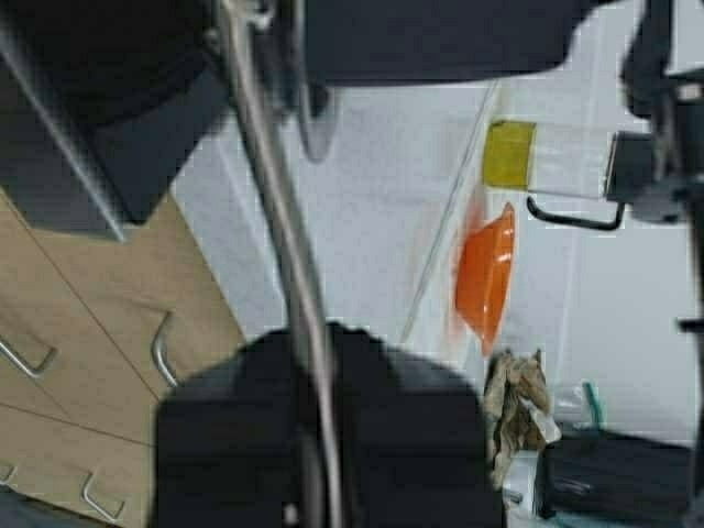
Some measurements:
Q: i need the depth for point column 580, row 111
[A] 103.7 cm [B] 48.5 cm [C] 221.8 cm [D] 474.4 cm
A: A
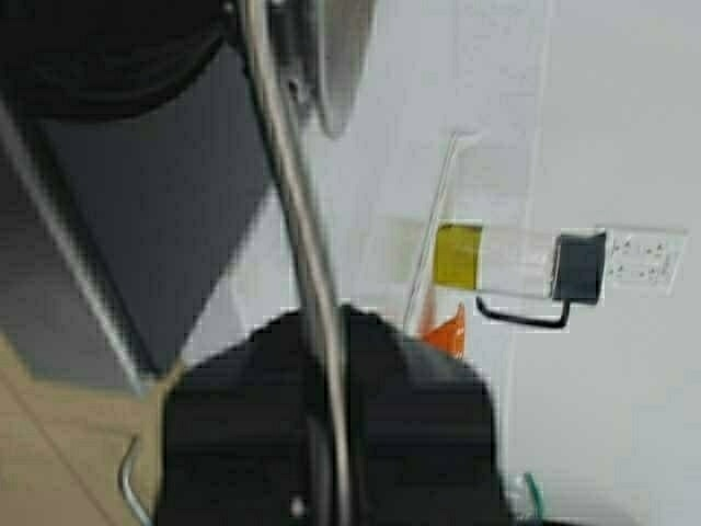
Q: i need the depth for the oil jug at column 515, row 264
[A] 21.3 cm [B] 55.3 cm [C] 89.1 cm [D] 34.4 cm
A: C
